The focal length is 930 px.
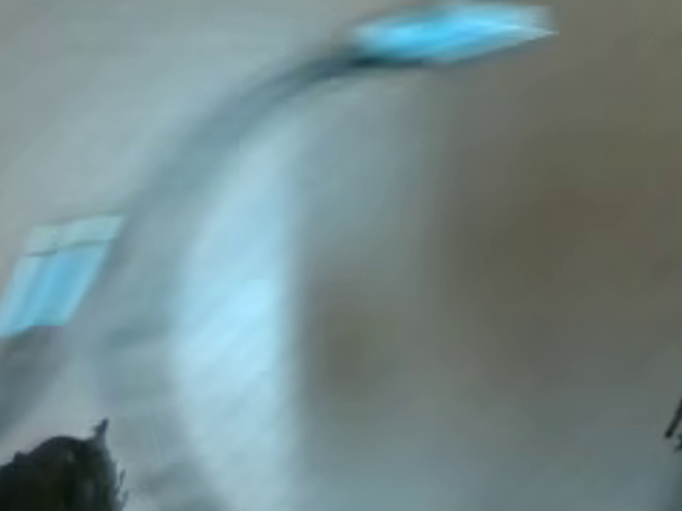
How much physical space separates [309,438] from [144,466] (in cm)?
4.0

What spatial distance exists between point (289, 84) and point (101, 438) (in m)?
0.095

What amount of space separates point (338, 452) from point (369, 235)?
5.2 cm

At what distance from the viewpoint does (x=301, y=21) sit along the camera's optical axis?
0.216m

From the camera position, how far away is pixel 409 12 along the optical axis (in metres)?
0.214

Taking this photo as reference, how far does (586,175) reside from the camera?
0.704ft

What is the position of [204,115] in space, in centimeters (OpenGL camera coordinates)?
(-3.2, 3.3, -22.0)

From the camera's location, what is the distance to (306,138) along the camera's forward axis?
0.718 feet

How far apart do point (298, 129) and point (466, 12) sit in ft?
0.159

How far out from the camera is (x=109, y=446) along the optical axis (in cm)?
22.9

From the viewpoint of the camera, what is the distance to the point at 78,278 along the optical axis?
0.226m

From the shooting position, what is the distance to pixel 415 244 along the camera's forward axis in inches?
8.63

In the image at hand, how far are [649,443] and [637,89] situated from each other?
84mm

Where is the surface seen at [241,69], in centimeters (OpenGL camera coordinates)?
(-2.3, 4.4, -21.8)

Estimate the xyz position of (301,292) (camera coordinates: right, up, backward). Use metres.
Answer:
(-0.009, -0.008, -0.222)

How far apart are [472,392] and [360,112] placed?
71 millimetres

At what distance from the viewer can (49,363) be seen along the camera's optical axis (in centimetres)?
22.9

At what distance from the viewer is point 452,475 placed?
0.224m
